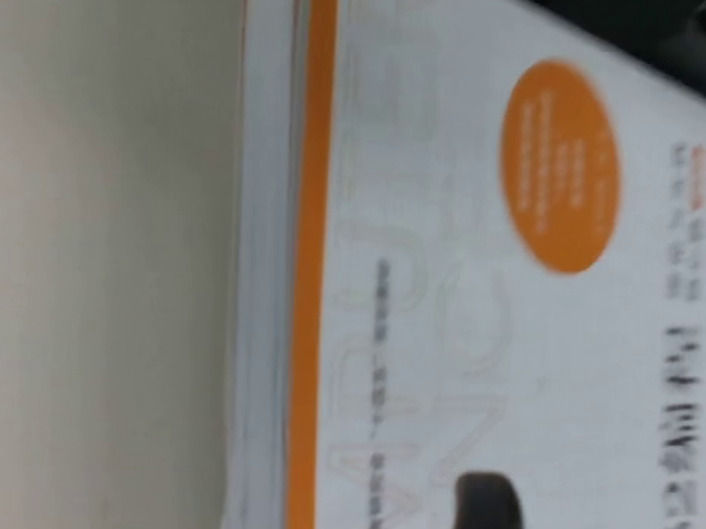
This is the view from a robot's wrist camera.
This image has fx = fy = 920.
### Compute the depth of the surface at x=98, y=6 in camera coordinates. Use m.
0.25

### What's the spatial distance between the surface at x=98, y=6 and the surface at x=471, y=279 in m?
0.13

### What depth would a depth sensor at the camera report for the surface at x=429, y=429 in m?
0.19

